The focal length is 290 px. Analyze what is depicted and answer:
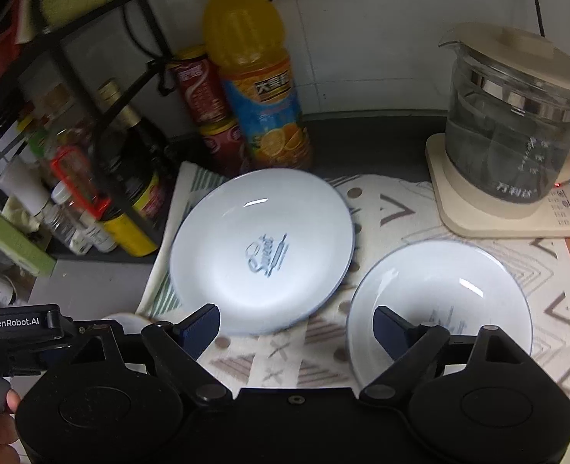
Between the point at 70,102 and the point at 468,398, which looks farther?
the point at 70,102

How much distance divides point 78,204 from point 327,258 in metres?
0.33

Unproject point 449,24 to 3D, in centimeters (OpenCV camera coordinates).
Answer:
(18.7, -24.4, 22.6)

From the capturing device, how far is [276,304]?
275 millimetres

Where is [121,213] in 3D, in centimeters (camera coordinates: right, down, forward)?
(-17.7, -2.1, 27.5)

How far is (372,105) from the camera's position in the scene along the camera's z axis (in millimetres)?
349

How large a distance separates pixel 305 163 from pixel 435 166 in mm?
161

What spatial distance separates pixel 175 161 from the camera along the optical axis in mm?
360

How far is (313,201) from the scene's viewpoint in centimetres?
30.8

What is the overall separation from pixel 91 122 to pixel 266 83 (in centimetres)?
17.8

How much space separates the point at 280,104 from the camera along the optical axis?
0.28 m

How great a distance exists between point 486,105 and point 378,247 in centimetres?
17.3

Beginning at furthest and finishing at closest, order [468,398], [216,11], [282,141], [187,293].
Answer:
[282,141] → [187,293] → [216,11] → [468,398]

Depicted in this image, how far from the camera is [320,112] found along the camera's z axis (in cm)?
37.1

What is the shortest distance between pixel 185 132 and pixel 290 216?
20.6 cm

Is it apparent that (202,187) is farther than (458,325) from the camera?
Yes

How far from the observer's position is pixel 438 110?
329mm

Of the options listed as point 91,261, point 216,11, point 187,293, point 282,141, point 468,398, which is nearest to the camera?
point 468,398

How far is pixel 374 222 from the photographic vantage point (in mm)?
295

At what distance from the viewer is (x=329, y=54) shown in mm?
298

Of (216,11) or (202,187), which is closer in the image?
(216,11)

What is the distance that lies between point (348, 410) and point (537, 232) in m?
0.32

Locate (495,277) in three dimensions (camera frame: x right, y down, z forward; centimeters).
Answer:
(19.3, 4.1, 21.0)
